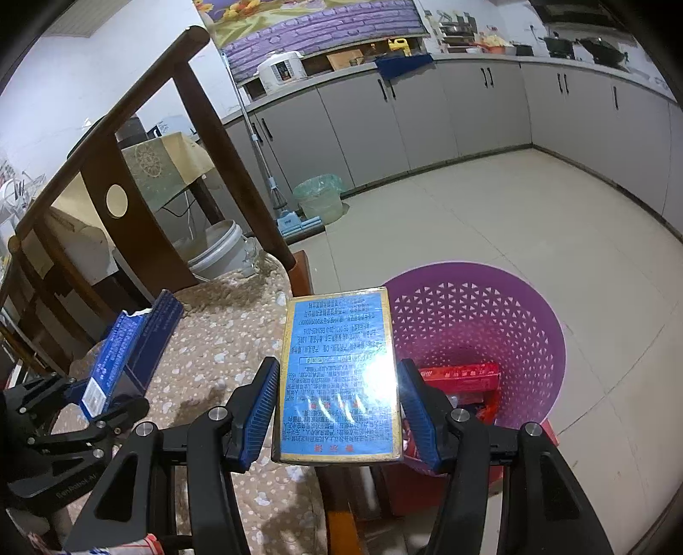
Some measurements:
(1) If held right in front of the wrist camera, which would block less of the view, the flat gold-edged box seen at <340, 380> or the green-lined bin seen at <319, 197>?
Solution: the flat gold-edged box
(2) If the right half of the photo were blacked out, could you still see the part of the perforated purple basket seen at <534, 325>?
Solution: no
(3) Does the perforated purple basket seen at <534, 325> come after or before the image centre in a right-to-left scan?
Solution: before
